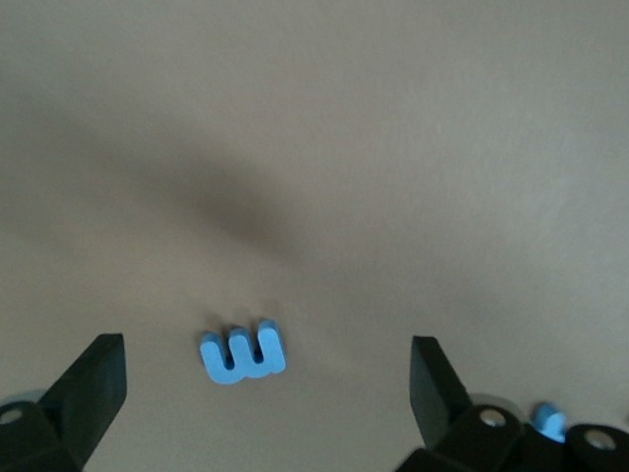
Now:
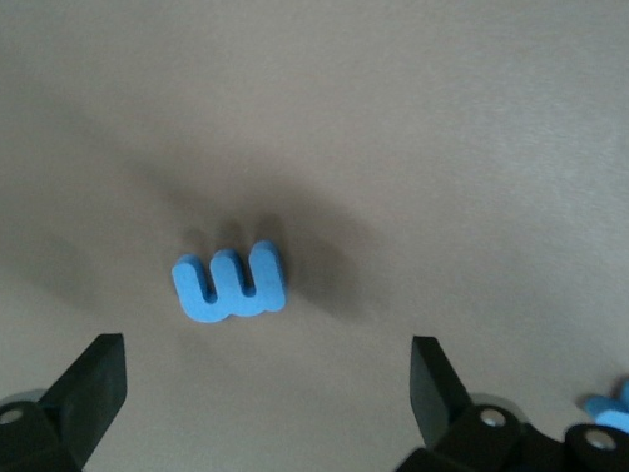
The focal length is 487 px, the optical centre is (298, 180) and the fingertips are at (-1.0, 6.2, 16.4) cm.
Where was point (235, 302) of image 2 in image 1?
[248, 367]
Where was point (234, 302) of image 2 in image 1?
[248, 367]
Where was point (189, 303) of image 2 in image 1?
[213, 370]
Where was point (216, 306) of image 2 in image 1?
[233, 371]
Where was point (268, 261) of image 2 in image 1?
[271, 335]
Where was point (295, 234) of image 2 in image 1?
[291, 313]
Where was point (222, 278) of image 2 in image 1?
[237, 350]
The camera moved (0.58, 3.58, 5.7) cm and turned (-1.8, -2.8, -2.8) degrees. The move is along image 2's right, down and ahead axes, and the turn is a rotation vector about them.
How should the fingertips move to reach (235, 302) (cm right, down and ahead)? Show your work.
In image 1: (248, 367)
Lens distortion: small
Corrected for the turn = (248, 367) rotated by (1.8, 2.8, 2.8) degrees = (264, 347)
Parallax in y = 347 − 302 = 45 px
Pixels from centre = 347 − 180 = 167 px
Depth = (focal length × move down − pixels from centre × move ahead) / parallax = (487 × 3.58 − 167 × 5.7) / 45 = (1743.46 − 951.9) / 45 = 791.56 / 45 = 17.6 cm
Right of the camera = (x − centre x) × depth / focal length = (235 − 298) × 17.6 / 487 = -2.3 cm
Down from the camera = (y − centre y) × depth / focal length = (302 − 180) × 17.6 / 487 = 4.4 cm
Offset = (right, down, depth) − fingertips = (-2.3, 4.4, 17.6) − (-1.0, 6.2, 16.4) = (-1.3, -1.8, 1.2) cm
If I closed now, would that point be between the fingertips? maybe
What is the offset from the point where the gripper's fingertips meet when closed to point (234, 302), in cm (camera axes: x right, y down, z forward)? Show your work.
In image 1: (248, 367)
Lens distortion: small
Corrected for the turn = (248, 367) rotated by (1.8, 2.8, 2.8) degrees = (264, 347)
Parallax in y = 347 − 302 = 45 px
Pixels from centre = 347 − 180 = 167 px
Depth = (focal length × move down − pixels from centre × move ahead) / parallax = (487 × 3.58 − 167 × 5.7) / 45 = (1743.46 − 951.9) / 45 = 791.56 / 45 = 17.6 cm
Right of the camera = (x − centre x) × depth / focal length = (234 − 298) × 17.6 / 487 = -2.3 cm
Down from the camera = (y − centre y) × depth / focal length = (302 − 180) × 17.6 / 487 = 4.4 cm
Offset = (right, down, depth) − fingertips = (-2.3, 4.4, 17.6) − (-1.0, 6.2, 16.4) = (-1.3, -1.8, 1.2) cm
If I closed now, would that point be between the fingertips? maybe
